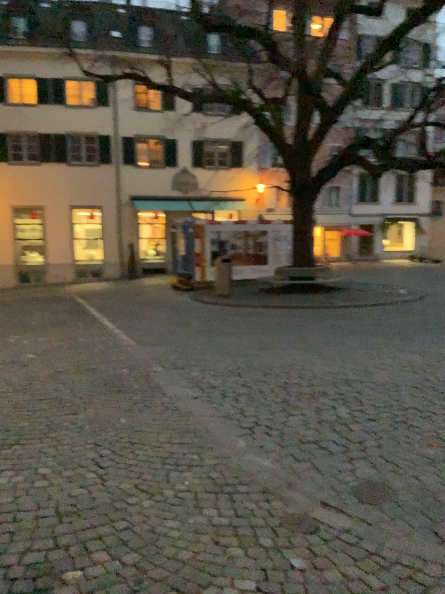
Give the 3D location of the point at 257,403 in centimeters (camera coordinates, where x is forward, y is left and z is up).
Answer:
(481, -35, -110)

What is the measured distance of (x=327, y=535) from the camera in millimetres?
2682

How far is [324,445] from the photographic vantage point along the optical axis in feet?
12.6

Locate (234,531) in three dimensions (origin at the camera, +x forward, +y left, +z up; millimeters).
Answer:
(2678, -68, -1305)

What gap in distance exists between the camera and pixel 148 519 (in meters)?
2.74

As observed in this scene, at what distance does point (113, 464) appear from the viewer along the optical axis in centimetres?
345

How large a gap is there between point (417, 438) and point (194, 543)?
2150mm

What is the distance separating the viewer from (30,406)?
4.65 m

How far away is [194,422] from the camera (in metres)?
4.36

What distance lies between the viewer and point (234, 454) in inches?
146

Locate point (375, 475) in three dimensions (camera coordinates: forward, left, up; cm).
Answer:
(333, -104, -125)

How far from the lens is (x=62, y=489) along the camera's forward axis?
305 centimetres

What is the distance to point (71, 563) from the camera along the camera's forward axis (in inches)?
91.1

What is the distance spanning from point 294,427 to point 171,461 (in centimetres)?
119
